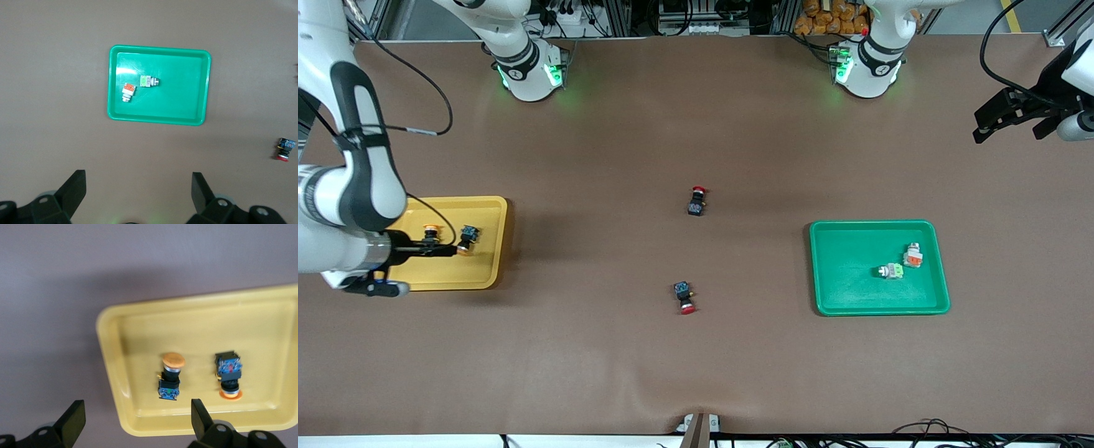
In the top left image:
Can the hand, opened 20 centimeters, get around the green tray at (x=186, y=93)?

No

Along the viewing direction, how far away is the green tray at (x=186, y=93)?

Around 63.4 centimeters

